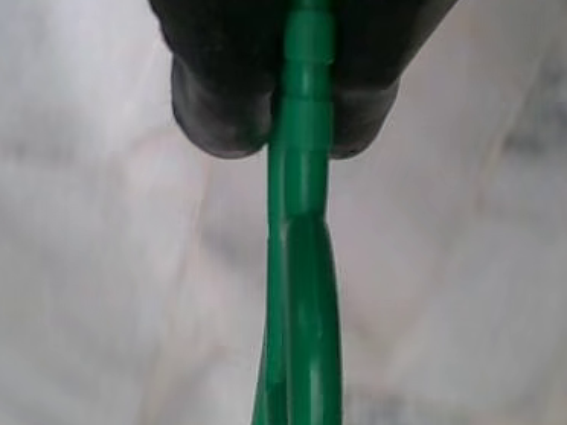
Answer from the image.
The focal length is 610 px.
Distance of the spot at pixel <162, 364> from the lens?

27.4 in

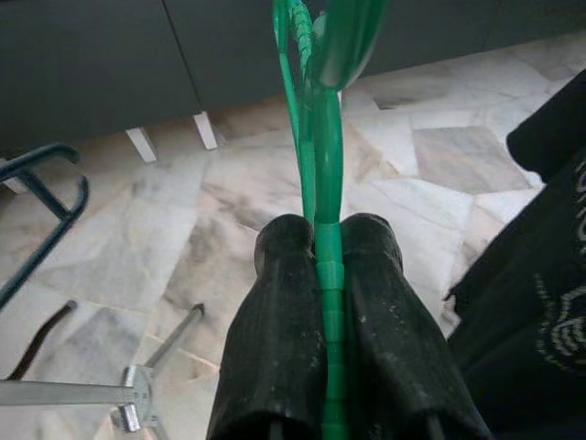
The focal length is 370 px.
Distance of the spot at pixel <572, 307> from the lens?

11.8 in

